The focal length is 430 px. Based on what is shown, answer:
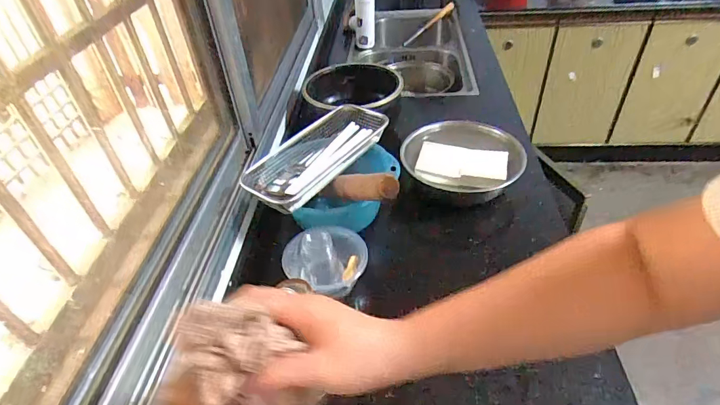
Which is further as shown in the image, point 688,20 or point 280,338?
point 688,20

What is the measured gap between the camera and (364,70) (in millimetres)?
1048

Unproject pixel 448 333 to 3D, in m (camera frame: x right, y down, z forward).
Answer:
(0.064, 0.095, 0.312)

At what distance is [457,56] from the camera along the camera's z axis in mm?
1372

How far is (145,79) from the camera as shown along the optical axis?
0.825 m

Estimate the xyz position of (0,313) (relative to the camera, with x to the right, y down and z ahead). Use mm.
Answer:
(-438, 135, 525)

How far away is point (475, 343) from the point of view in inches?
12.59

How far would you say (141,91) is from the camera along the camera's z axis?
842mm

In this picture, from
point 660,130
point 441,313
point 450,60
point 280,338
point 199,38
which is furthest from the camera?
point 660,130

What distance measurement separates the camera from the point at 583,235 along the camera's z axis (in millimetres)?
361

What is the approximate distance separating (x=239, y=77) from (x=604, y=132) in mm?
1823

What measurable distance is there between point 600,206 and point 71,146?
209.5 cm

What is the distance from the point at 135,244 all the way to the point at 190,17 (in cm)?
37.3

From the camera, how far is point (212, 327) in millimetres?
288

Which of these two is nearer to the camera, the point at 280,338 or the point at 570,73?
the point at 280,338

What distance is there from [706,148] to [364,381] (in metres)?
2.383

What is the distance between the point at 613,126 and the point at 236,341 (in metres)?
2.178

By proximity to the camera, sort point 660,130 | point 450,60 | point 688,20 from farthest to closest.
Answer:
point 660,130
point 688,20
point 450,60

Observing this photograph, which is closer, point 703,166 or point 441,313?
point 441,313

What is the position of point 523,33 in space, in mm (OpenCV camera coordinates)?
(650, -670, 1712)

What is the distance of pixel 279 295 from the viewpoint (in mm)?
326

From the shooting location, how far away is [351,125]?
33.46 inches

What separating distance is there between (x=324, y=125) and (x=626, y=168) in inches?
70.09
